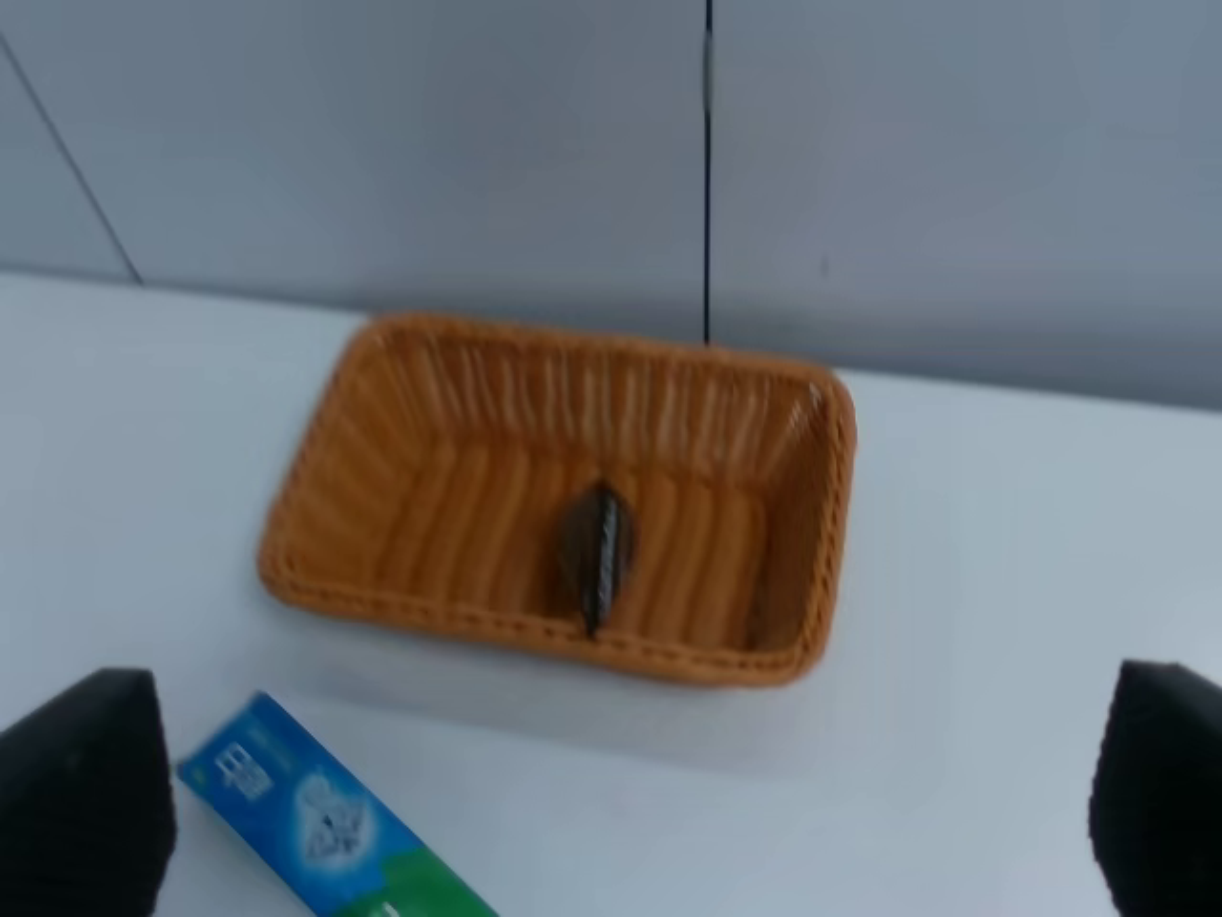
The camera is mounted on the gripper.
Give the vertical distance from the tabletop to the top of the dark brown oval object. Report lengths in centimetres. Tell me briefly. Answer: Its top is 11.5 cm up.
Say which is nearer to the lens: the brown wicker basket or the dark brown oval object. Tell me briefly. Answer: It's the dark brown oval object.
